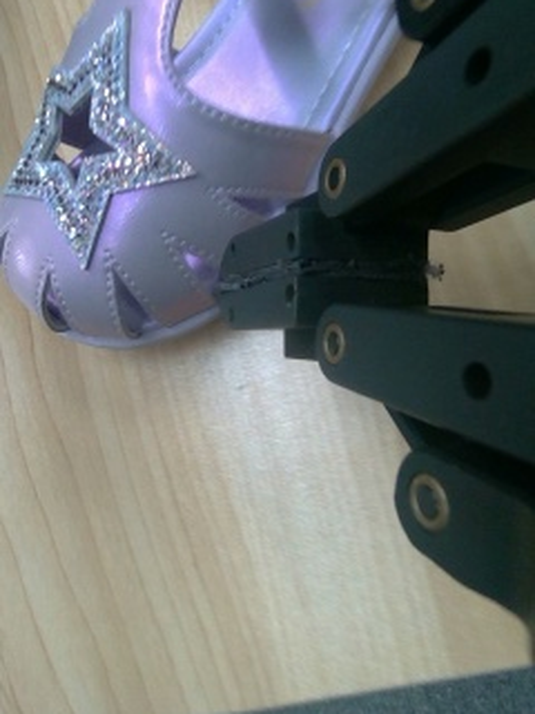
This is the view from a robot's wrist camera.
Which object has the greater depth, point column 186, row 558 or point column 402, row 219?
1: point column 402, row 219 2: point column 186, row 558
2
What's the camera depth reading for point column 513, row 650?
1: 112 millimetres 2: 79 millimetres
1
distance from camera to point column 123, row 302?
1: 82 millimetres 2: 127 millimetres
2
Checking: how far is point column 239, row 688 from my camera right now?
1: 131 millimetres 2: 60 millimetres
1
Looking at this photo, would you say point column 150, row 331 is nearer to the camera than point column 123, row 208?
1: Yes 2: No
2
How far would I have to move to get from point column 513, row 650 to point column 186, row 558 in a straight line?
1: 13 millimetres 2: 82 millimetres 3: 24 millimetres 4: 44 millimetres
2
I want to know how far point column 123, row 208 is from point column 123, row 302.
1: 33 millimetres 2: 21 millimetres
1
